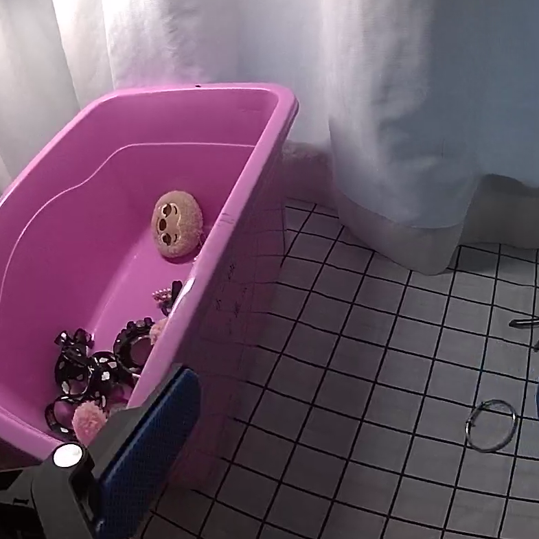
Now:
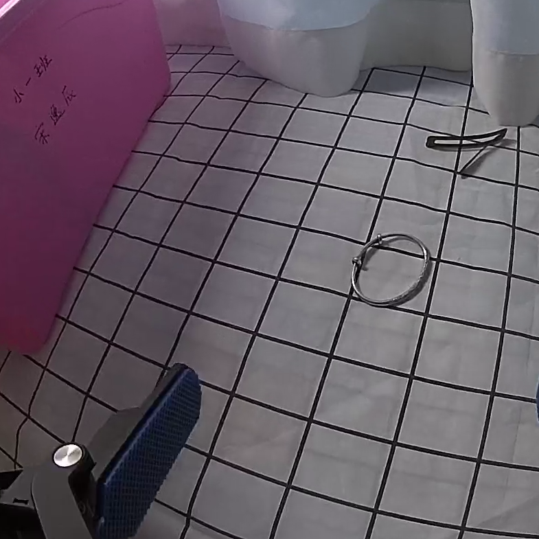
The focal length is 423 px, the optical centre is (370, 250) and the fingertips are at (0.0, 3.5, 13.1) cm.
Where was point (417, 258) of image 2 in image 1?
[508, 416]
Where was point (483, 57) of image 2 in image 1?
out of view
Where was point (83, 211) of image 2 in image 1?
[232, 366]
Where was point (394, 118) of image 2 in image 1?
[483, 299]
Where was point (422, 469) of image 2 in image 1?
out of view
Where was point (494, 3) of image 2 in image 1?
out of view
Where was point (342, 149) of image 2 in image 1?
[448, 328]
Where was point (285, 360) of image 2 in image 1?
[425, 491]
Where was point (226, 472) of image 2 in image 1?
out of view
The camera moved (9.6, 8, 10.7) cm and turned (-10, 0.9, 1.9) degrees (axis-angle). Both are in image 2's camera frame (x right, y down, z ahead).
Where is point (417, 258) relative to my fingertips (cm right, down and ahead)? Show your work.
In image 1: (508, 416)
Lens distortion: too large to triangulate
Depth by eye: about 27.1 cm
Right of the camera = (x - centre x) * depth / focal length = (417 - 370) * 27.1 / 423 = 3.0 cm
Down from the camera = (y - centre y) * depth / focal length = (258 - 250) * 27.1 / 423 = 0.5 cm
Offset = (right, down, depth) - fingertips = (3.0, 0.5, 27.1) - (0.0, 3.5, 13.1) = (3.0, -3.0, 14.0) cm
Between the fingers? no
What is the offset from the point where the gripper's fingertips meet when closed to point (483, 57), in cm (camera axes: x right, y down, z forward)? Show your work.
In image 1: out of view, so can't triangulate
Depth by eye: about 30.2 cm
Right of the camera: about 9.0 cm
Down from the camera: about -15.3 cm
Offset = (right, down, depth) - fingertips = (9.0, -15.3, 30.2) - (0.0, 3.5, 13.1) = (9.0, -18.8, 17.1) cm
Between the fingers? no
